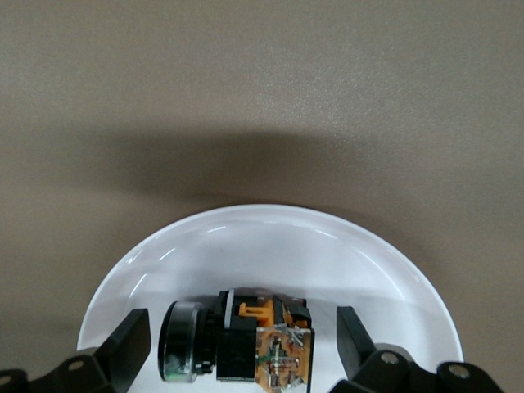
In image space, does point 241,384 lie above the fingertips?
No.
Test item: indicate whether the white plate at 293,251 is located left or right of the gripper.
Right.
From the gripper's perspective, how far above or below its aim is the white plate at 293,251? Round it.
Up by 4cm.
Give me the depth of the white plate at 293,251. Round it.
About 15cm.
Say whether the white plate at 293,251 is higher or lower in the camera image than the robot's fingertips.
Higher.
